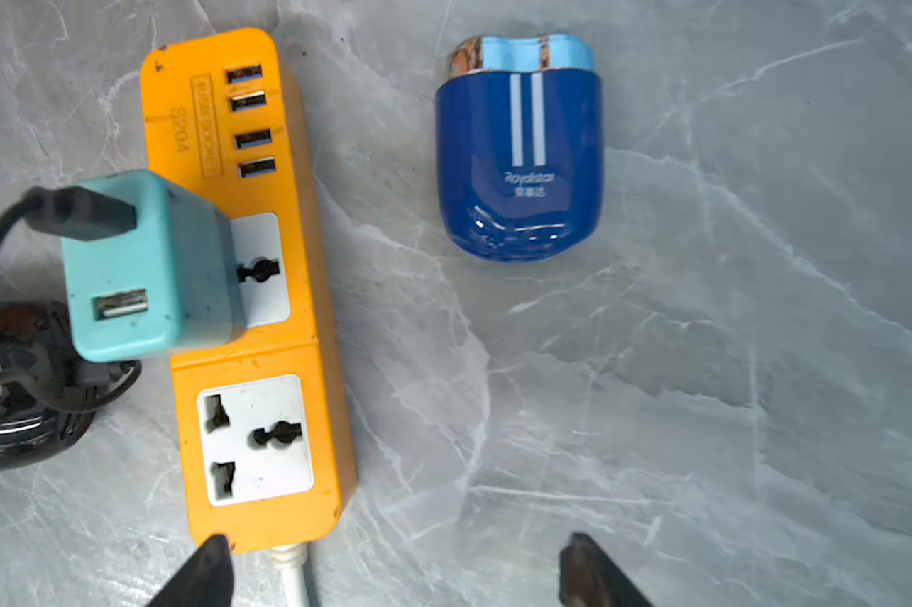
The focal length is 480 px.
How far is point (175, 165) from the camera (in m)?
0.161
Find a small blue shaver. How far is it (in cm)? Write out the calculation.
Pixel: (522, 169)
Endpoints: (436, 150), (602, 146)
Span in pixels = √((602 − 436)² + (150 − 146)²) = 166 px
Physical span ≈ 5.4 cm
Depth = focal length × physical span ÷ span in pixels = 480 × 5.4 ÷ 166 = 15.6 cm
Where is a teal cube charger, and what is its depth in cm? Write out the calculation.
Pixel: (145, 271)
Endpoints: (139, 170), (161, 355)
Span in pixels = √((161 − 139)² + (355 − 170)²) = 186 px
Physical span ≈ 4.1 cm
Depth = focal length × physical span ÷ span in pixels = 480 × 4.1 ÷ 186 = 10.6 cm
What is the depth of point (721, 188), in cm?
17.9
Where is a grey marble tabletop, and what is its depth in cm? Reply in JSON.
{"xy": [763, 388], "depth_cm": 17.2}
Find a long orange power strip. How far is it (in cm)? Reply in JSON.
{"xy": [248, 359], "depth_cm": 15.3}
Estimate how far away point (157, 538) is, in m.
0.180
